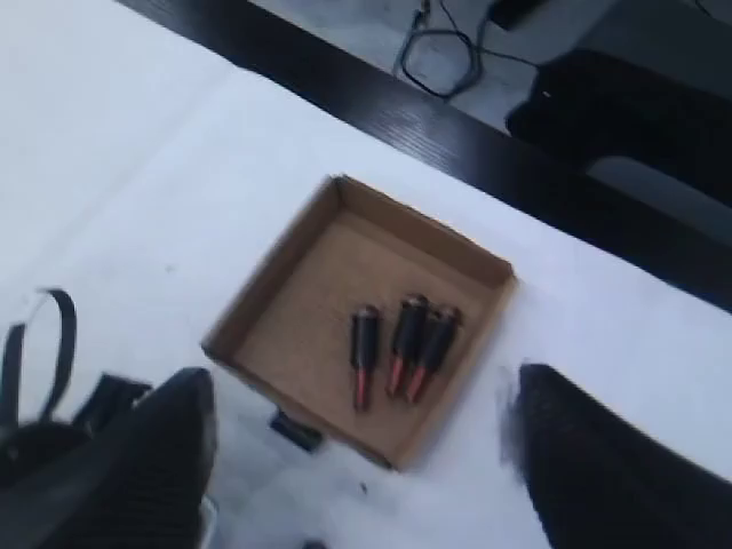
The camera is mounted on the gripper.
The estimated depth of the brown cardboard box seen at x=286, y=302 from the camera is 40.7cm.
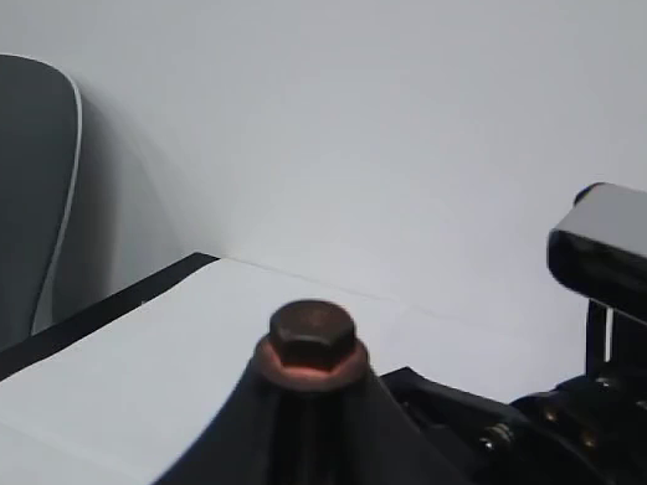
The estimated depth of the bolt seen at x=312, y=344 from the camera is 10.0cm.
